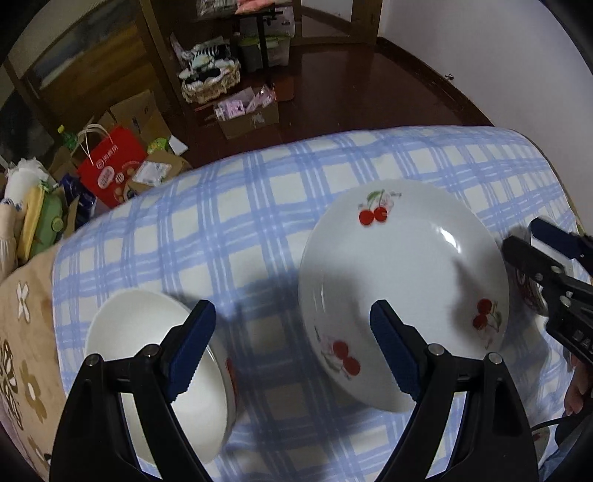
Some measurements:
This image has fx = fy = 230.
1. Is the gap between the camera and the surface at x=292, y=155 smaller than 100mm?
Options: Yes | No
No
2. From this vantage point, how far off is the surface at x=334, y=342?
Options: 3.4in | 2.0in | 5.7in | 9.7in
5.7in
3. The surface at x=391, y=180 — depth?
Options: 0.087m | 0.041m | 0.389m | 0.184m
0.184m
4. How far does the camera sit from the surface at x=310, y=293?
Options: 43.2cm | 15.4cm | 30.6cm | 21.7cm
15.4cm
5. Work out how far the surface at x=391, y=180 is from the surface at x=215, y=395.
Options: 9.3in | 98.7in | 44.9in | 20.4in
9.3in
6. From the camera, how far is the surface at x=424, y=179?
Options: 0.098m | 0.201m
0.201m
